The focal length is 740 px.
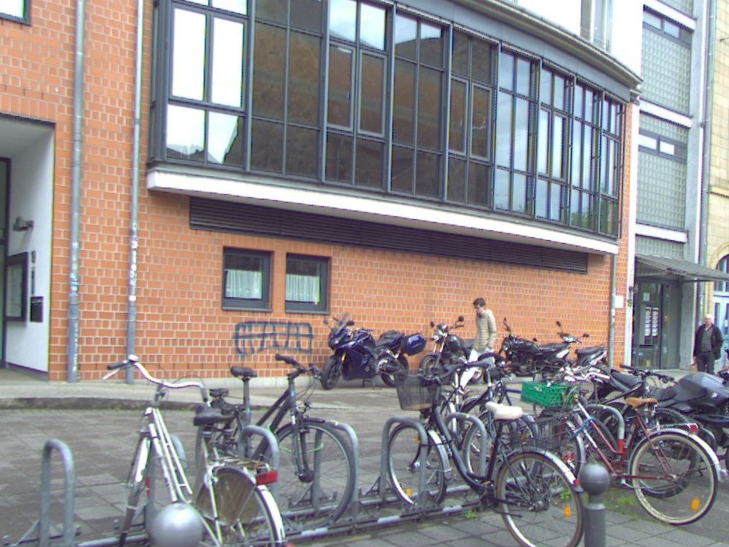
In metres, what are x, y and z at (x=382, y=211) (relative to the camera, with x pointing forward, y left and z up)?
(13.44, -0.31, 1.06)

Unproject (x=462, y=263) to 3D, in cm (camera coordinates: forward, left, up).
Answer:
(1598, -208, 18)

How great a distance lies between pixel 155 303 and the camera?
1167cm

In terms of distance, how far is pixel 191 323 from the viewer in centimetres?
1202

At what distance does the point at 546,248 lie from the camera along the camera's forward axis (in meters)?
17.7

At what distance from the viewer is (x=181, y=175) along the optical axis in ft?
38.0

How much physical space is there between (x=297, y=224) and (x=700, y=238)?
546 inches

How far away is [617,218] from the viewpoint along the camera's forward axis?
18.9 metres

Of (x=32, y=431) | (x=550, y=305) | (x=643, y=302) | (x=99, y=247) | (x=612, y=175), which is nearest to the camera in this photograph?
(x=32, y=431)

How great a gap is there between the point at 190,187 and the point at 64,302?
2538 mm

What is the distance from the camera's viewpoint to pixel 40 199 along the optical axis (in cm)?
1130

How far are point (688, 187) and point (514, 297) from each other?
8.50m

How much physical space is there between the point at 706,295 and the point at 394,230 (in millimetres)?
11828

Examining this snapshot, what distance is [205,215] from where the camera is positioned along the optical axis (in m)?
12.3

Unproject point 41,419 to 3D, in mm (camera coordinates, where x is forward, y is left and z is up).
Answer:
(8177, 3639, -1585)

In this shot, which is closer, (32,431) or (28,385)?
(32,431)

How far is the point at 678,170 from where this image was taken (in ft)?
72.3

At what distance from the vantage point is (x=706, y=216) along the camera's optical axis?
22.1 meters

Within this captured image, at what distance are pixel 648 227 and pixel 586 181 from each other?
2119 millimetres

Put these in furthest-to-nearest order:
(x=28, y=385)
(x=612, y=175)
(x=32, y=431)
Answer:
(x=612, y=175) > (x=28, y=385) > (x=32, y=431)

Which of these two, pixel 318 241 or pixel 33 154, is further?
pixel 318 241

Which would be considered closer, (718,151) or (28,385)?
(28,385)

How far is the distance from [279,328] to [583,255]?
8.95 metres
